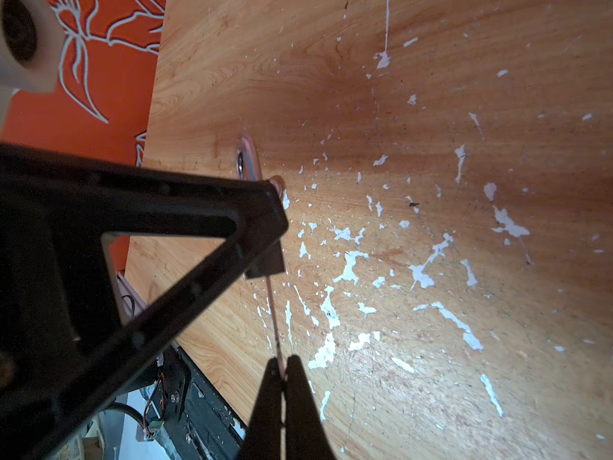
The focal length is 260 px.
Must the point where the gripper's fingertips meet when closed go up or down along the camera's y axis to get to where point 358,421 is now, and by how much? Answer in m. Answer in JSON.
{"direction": "down", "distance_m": 0.087}

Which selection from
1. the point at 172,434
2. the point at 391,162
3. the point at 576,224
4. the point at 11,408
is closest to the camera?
the point at 11,408

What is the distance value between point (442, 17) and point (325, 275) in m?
0.20

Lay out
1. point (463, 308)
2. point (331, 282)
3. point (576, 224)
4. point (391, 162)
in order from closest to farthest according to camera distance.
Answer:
point (576, 224) → point (463, 308) → point (391, 162) → point (331, 282)

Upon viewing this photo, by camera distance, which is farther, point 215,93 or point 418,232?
point 215,93

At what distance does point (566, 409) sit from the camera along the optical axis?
13.8 centimetres

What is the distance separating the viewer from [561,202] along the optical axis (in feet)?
0.47

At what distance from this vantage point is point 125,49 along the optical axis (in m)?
0.54

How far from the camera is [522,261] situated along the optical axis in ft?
0.50

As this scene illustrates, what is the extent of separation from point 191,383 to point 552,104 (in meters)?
0.45

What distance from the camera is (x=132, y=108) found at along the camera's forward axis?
575 mm

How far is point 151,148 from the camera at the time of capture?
0.53 m

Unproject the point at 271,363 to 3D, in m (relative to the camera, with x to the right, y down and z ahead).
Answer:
(-0.013, 0.043, 0.089)

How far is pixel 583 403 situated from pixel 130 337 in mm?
194

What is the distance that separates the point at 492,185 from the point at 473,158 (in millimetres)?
19

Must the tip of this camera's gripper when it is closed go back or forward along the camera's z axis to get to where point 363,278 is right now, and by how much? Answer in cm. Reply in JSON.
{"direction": "forward", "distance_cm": 11.2}

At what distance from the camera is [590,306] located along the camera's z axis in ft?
0.45

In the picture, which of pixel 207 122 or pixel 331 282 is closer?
pixel 331 282

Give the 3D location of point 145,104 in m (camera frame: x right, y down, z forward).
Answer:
(-0.397, -0.288, 0.593)

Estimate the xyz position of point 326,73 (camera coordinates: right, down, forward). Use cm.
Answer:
(1.8, -13.9, 24.4)

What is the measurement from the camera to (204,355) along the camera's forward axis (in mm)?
339

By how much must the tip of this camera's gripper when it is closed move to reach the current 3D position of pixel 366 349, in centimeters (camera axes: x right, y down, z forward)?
(5.3, 3.6, 10.6)

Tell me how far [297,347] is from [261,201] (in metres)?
0.20

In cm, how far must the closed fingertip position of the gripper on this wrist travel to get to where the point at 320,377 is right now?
14.8

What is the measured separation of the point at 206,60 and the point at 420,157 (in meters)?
0.39

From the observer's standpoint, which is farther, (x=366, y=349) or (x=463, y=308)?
(x=366, y=349)

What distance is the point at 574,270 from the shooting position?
13.9 cm
